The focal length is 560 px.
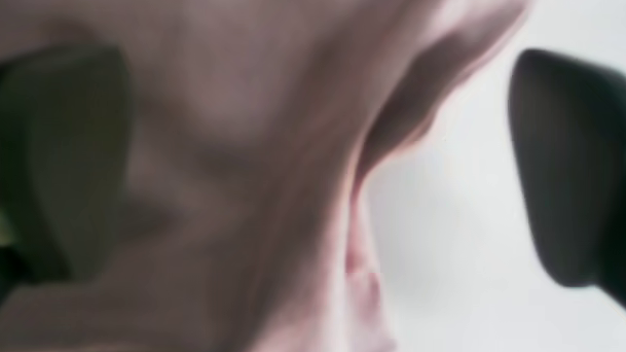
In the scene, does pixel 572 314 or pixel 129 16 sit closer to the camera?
pixel 129 16

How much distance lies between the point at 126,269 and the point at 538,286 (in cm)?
10.8

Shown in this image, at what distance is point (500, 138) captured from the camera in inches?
5.96

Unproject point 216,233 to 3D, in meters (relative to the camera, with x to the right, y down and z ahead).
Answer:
(-0.020, 0.012, 0.122)

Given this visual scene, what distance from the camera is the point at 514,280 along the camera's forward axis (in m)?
0.159

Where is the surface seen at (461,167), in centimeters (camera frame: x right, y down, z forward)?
(4.0, -0.3, 15.4)

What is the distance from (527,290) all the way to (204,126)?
3.98 inches

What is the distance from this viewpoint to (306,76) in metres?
0.117

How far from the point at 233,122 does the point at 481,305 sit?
0.089 metres

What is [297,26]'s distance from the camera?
0.115 metres

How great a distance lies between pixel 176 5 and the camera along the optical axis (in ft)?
0.375

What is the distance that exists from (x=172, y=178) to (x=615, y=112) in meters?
0.085

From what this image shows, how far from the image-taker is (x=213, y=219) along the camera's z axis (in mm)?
122

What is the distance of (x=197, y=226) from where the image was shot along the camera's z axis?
0.122 m

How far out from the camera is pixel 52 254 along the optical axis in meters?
0.079

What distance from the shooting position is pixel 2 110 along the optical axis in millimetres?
69

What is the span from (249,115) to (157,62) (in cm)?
2.2

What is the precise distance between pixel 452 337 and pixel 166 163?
0.311ft

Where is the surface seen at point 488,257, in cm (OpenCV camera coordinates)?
(4.8, 2.2, 15.8)

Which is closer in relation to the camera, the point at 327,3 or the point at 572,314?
the point at 327,3
